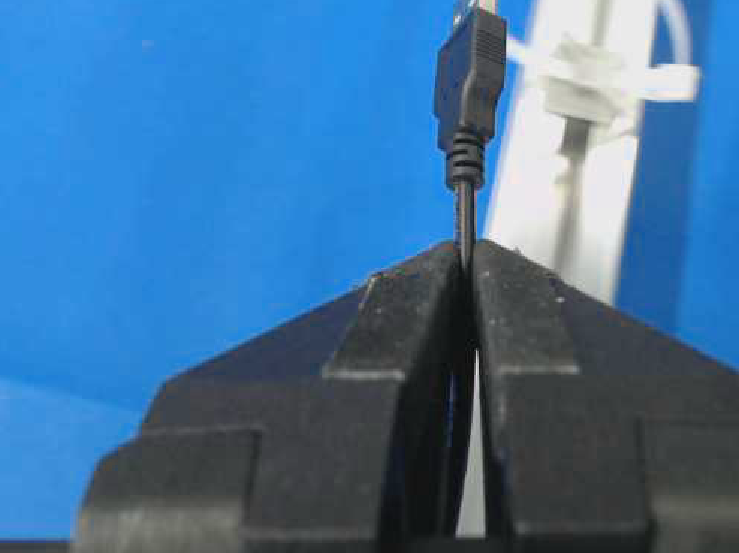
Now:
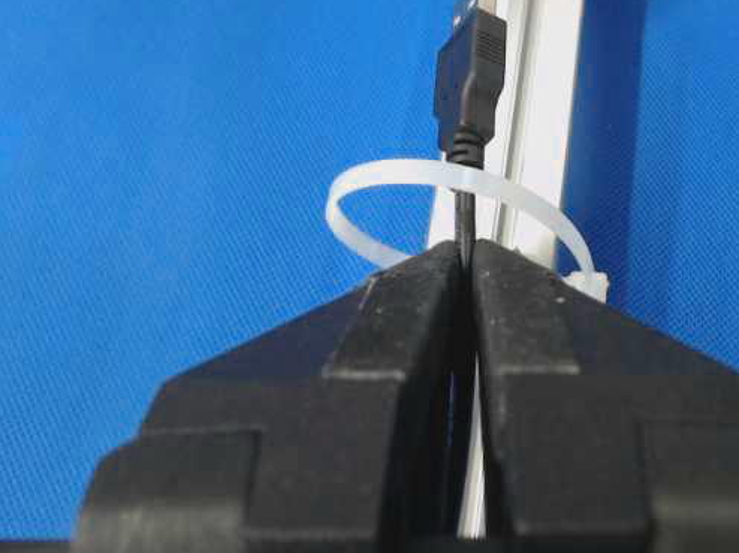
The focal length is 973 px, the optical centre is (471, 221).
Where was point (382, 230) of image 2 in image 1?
hidden
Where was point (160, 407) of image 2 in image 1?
on the gripper
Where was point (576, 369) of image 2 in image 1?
on the gripper
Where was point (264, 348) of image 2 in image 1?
on the gripper
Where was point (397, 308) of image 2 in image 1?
on the gripper
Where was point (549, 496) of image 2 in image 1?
on the gripper
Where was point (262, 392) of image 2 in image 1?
on the gripper
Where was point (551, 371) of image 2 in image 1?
on the gripper
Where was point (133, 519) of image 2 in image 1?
on the gripper
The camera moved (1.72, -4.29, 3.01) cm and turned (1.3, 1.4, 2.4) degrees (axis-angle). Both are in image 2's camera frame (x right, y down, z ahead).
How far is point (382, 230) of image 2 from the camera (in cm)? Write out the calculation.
Match in image 1: hidden, so can't triangulate
Depth ≈ 24.0 cm
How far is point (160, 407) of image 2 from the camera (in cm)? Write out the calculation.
Match in image 1: it moves with the camera, so can't triangulate
Depth ≈ 8.6 cm
